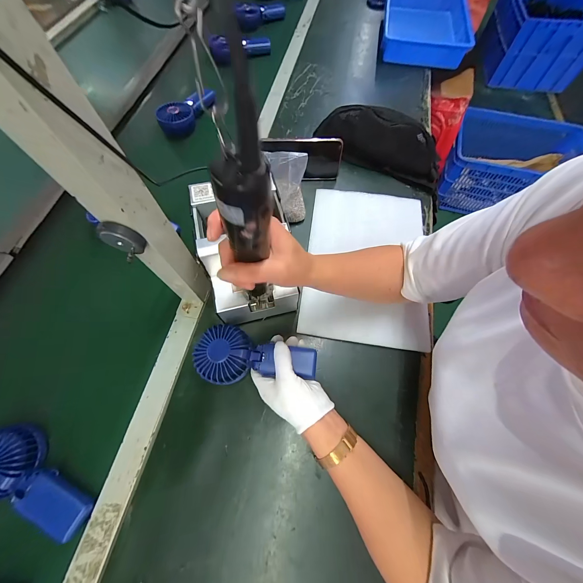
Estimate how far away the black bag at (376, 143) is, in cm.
57.5
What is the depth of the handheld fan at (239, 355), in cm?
37.8
